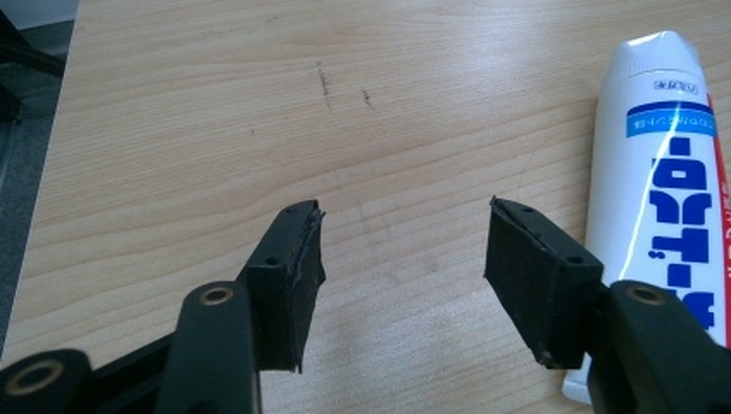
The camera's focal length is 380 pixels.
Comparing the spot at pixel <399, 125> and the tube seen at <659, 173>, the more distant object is the spot at pixel <399, 125>.
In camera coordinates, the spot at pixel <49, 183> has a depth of 187 millimeters.
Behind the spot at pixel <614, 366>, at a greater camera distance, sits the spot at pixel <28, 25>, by 1074 millimeters.
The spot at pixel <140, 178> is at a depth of 185 millimeters.
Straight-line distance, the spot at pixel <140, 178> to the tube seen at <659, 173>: 225 millimeters.
